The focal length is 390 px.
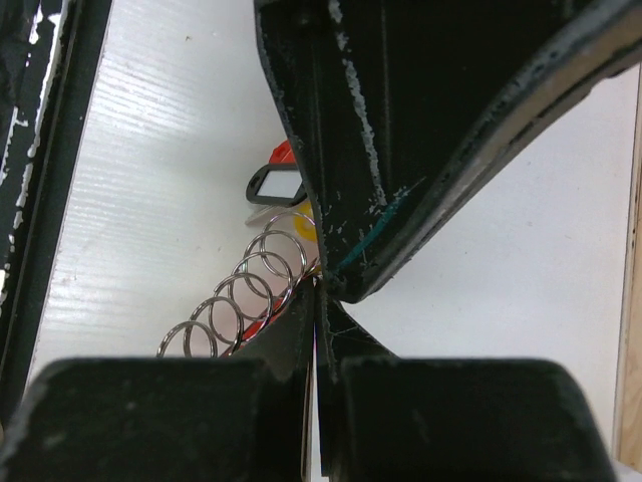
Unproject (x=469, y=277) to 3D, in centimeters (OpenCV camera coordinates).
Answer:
(9.9, 2.3, 26.0)

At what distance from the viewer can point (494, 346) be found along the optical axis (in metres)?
0.27

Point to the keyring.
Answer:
(239, 293)

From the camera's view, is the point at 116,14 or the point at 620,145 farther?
the point at 620,145

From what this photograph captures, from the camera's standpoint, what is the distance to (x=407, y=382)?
0.03 metres

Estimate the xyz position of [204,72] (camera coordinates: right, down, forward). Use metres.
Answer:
(-0.055, -0.080, 0.184)

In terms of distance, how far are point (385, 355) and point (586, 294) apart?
30.8cm

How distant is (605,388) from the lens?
33.1cm

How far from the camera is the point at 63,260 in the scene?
6.59 inches

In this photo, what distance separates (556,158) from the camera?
11.24 inches

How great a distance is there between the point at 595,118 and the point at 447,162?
0.30 meters

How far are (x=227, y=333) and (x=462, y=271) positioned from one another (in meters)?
0.15

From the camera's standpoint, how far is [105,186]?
0.563ft

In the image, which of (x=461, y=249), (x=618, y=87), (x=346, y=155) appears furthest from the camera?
(x=618, y=87)

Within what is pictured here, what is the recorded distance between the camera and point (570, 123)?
0.945 ft

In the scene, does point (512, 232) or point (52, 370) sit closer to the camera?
point (52, 370)

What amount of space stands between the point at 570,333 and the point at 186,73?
32.6 cm

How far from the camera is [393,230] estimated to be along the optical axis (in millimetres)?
89
